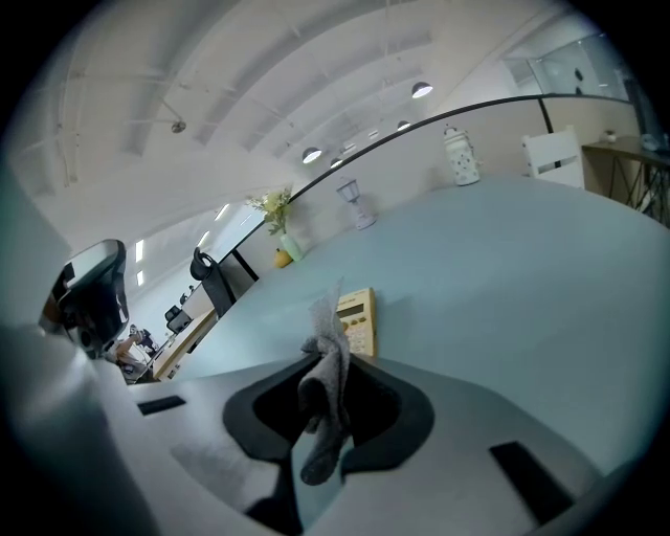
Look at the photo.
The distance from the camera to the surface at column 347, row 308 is 7.5 inches.
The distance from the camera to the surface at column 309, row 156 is 120.5 inches.
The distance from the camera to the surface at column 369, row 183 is 21.7 inches.
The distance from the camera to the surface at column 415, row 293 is 6.8 inches.
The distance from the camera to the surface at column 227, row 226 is 191.4 inches.
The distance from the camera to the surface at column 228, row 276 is 39.8 inches.
